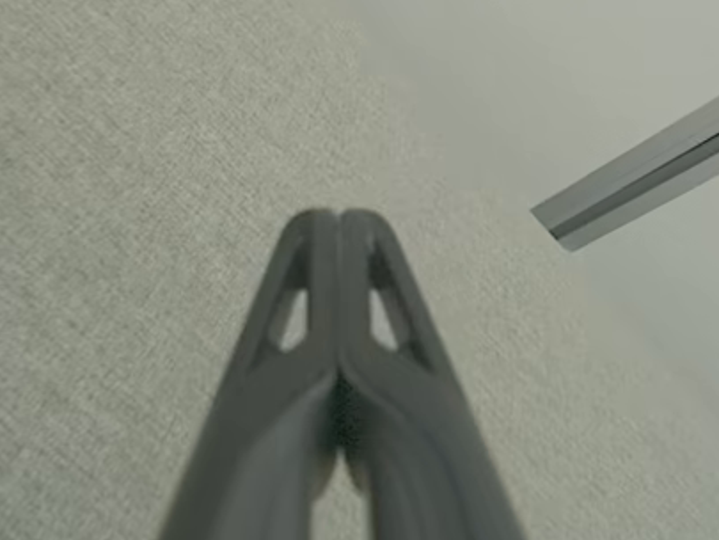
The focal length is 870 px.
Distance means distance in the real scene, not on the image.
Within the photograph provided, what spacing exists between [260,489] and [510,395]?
268 millimetres

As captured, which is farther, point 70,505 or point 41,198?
point 41,198

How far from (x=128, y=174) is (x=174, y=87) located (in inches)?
1.87

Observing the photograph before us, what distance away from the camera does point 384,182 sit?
34.5 centimetres

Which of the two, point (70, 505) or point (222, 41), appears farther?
point (222, 41)

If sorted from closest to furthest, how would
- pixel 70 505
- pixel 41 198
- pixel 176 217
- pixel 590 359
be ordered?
pixel 70 505 < pixel 41 198 < pixel 176 217 < pixel 590 359

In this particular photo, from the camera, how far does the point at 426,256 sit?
13.22 inches

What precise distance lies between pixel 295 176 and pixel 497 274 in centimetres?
12.2

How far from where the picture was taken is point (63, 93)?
23.6cm

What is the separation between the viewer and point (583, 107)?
731mm

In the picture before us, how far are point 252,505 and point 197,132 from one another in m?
0.22

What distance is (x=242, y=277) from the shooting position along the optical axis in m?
0.25

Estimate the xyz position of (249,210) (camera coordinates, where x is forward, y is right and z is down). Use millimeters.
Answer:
(271, -34, -19)

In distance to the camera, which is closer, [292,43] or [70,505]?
[70,505]

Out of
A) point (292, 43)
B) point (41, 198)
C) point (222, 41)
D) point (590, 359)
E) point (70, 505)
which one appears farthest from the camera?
point (590, 359)

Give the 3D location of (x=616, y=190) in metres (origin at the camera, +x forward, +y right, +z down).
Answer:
(0.776, 0.231, -0.073)

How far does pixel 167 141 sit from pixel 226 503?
205 mm

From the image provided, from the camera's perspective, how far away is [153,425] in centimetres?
20.8

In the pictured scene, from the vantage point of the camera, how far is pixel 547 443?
33.3 cm

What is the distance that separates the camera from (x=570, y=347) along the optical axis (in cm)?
40.1

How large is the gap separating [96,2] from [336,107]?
0.11m

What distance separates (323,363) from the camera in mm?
82

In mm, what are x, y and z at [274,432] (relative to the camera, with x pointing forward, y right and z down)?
(74, -7, 13)
